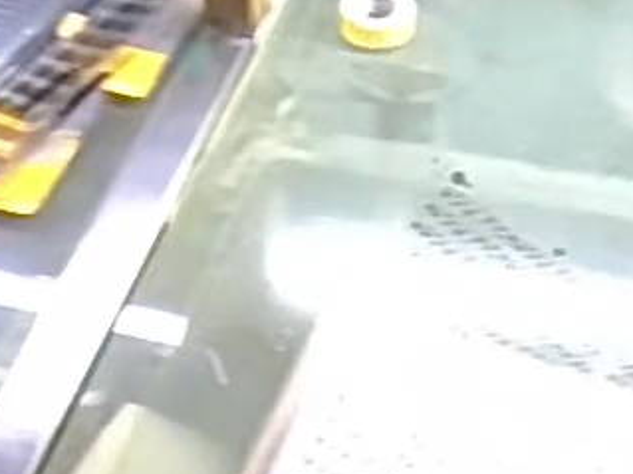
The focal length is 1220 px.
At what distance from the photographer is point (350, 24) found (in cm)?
68.2

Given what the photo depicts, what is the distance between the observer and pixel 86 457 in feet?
1.63

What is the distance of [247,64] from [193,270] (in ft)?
0.47

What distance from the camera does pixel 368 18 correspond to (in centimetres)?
68.2

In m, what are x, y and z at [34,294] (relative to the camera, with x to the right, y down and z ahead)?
(-0.128, 0.026, 0.546)

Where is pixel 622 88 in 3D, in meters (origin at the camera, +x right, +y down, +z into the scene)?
(0.205, -0.100, 0.831)

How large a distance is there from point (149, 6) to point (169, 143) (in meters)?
0.10

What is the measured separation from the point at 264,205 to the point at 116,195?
0.07m

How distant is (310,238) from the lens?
0.59 m

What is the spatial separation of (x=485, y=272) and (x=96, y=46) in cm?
24.3

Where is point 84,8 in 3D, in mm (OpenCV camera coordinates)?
(-131, -128, 685)

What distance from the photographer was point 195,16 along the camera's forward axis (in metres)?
0.67

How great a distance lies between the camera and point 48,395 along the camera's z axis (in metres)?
0.51

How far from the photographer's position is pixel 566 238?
578 mm

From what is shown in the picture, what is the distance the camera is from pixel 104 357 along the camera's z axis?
532mm

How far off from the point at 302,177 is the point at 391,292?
81 millimetres

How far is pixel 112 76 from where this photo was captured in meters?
0.64

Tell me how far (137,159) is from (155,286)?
78 millimetres
